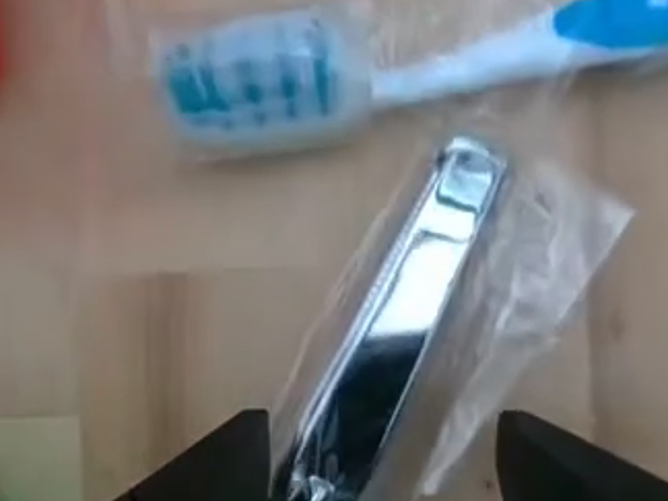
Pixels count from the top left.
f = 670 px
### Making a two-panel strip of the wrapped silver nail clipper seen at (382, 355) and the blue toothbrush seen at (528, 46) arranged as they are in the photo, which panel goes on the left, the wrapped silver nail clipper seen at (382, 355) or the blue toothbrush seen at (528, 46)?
The wrapped silver nail clipper

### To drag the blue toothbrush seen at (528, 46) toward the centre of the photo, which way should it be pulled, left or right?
Left

